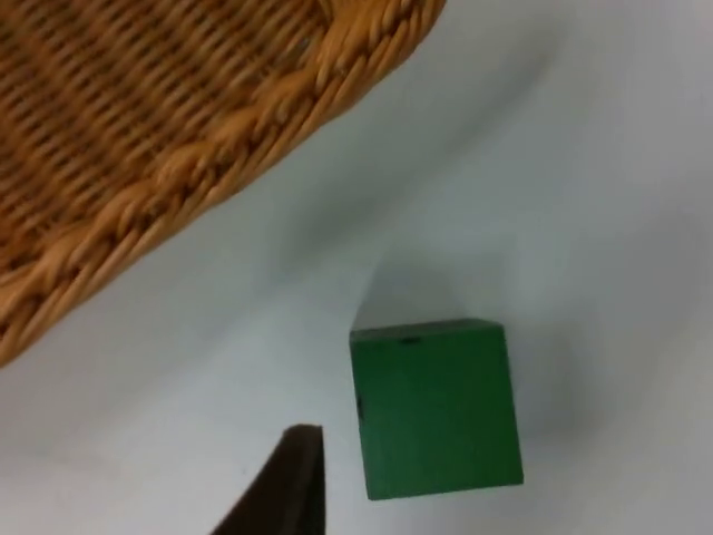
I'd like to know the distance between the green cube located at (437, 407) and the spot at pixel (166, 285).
My estimate is 11.3 cm.
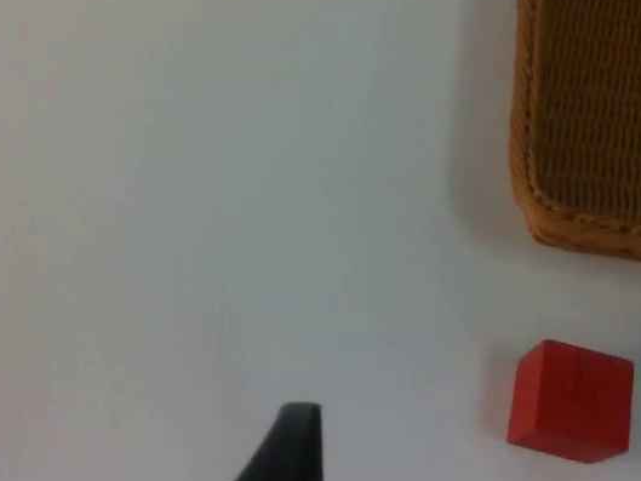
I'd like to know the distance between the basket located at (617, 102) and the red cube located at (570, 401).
My estimate is 23.2 cm.
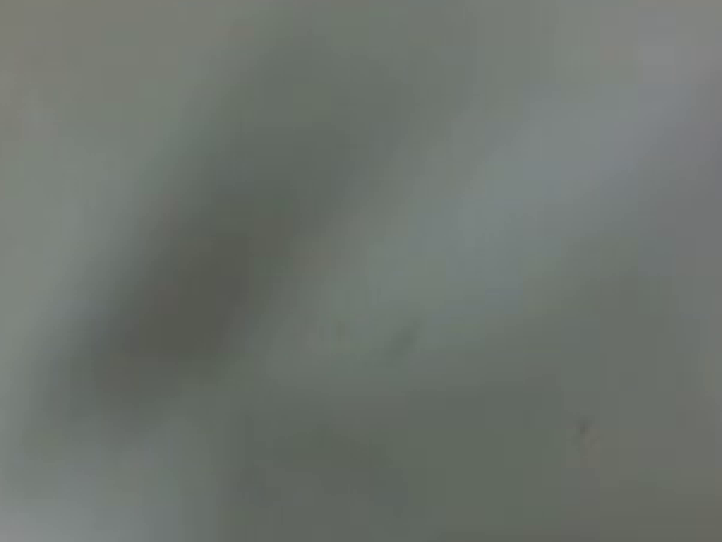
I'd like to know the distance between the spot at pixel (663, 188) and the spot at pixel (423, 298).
My estimate is 2.5 cm.
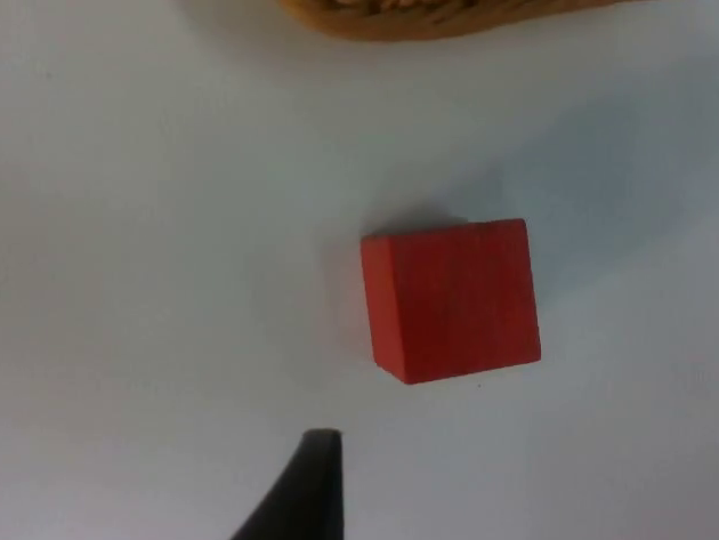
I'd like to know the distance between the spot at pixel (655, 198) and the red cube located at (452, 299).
My estimate is 12.2 cm.
